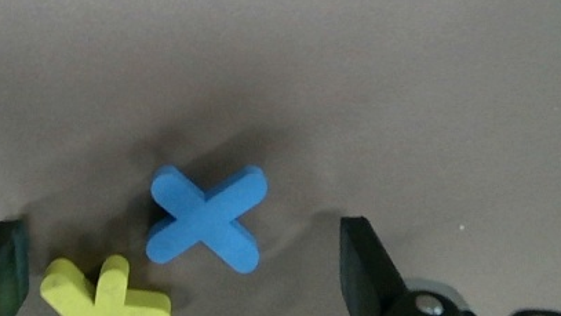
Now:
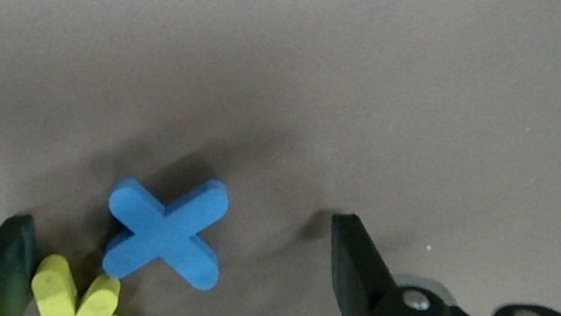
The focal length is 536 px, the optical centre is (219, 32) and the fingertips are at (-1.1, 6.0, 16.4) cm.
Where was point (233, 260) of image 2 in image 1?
[272, 243]
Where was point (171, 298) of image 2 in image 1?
[212, 282]
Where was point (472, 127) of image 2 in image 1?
[483, 121]
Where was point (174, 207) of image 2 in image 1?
[214, 193]
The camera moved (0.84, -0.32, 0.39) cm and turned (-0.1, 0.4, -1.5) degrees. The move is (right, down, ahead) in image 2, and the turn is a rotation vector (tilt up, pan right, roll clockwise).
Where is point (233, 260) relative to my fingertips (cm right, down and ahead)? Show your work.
Match in image 1: (272, 243)
Lens distortion: small
Corrected for the turn = (272, 243) rotated by (0.1, -0.4, 1.5) degrees = (263, 243)
Shift in x = 263 - 233 = 30 px
Pixels from centre = 263 - 219 = 44 px
Depth = (focal length * move right - pixels from centre * move ahead) / shift = (536 * 0.84 - 44 * 0.39) / 30 = (450.24 - 17.16) / 30 = 433.08 / 30 = 14.4 cm
Right of the camera = (x - centre x) * depth / focal length = (233 - 219) * 14.4 / 536 = 0.4 cm
Down from the camera = (y - centre y) * depth / focal length = (260 - 32) * 14.4 / 536 = 6.1 cm
From the fingertips = (right, down, depth) - fingertips = (0.4, 6.1, 14.4) - (-1.1, 6.0, 16.4) = (1.5, 0.1, -2.0) cm
Between the fingers? yes
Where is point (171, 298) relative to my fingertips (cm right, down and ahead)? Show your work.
Match in image 1: (212, 282)
Lens distortion: small
Corrected for the turn = (212, 282) rotated by (0.1, -0.4, 1.5) degrees = (202, 281)
Shift in x = 202 - 171 = 31 px
Pixels from centre = 202 - 219 = -17 px
Depth = (focal length * move right - pixels from centre * move ahead) / shift = (536 * 0.84 - (-17) * 0.39) / 31 = (450.24 - (-6.63)) / 31 = 456.87 / 31 = 14.7 cm
Right of the camera = (x - centre x) * depth / focal length = (171 - 219) * 14.7 / 536 = -1.3 cm
Down from the camera = (y - centre y) * depth / focal length = (298 - 32) * 14.7 / 536 = 7.3 cm
From the fingertips = (right, down, depth) - fingertips = (-1.3, 7.3, 14.7) - (-1.1, 6.0, 16.4) = (-0.2, 1.3, -1.7) cm
Between the fingers? maybe
